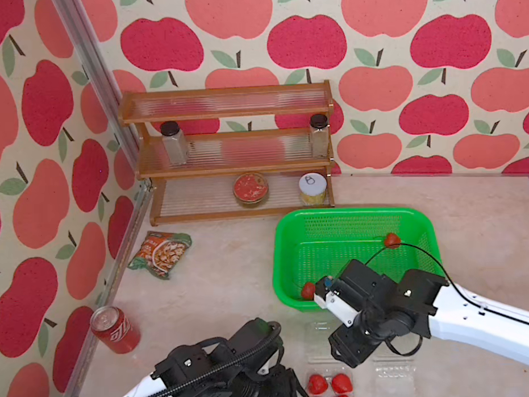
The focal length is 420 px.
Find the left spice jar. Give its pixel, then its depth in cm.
(171, 132), 98.6 cm
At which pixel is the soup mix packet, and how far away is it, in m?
(161, 253), 1.040 m
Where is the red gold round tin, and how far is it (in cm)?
(250, 189), 113.8 cm
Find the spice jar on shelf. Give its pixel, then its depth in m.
(319, 129), 1.002 m
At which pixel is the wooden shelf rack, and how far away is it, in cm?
(206, 153), 116.8 cm
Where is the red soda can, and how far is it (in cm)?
(110, 325), 81.9 cm
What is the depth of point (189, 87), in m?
1.044
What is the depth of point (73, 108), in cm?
91.7
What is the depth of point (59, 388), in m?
0.879
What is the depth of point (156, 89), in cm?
104.7
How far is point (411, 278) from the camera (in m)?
0.574
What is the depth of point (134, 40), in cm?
95.0
